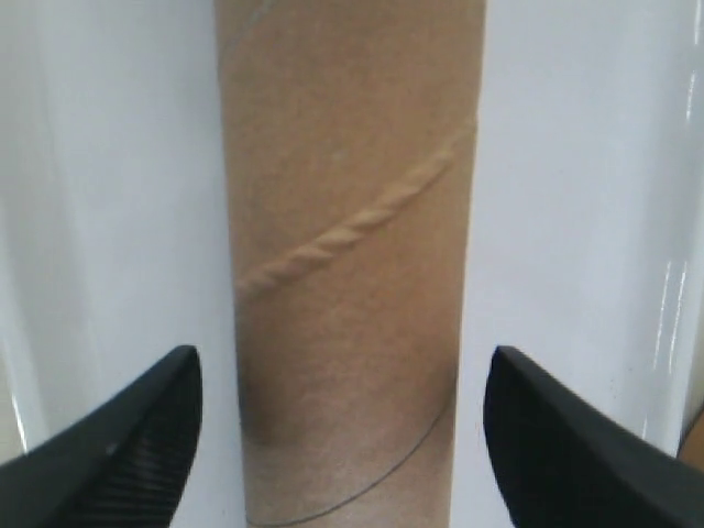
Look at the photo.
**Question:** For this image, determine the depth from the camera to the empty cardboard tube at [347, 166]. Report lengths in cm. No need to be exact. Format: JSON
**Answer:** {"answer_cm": 8}

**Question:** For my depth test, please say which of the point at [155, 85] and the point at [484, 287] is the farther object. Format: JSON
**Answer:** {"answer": "point at [484, 287]"}

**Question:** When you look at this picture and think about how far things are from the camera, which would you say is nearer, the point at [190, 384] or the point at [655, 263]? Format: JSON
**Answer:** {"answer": "point at [190, 384]"}

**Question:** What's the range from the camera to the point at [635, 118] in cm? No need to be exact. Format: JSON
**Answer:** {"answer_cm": 16}

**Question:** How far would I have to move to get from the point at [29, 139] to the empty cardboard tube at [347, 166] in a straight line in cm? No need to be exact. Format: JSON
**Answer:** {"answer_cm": 9}

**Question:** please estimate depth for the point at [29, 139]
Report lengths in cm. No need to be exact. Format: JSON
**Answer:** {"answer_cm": 13}

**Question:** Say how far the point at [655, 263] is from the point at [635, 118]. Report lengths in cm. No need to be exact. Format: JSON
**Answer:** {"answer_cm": 5}

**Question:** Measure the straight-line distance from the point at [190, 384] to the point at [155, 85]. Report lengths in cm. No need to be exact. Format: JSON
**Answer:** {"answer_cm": 7}

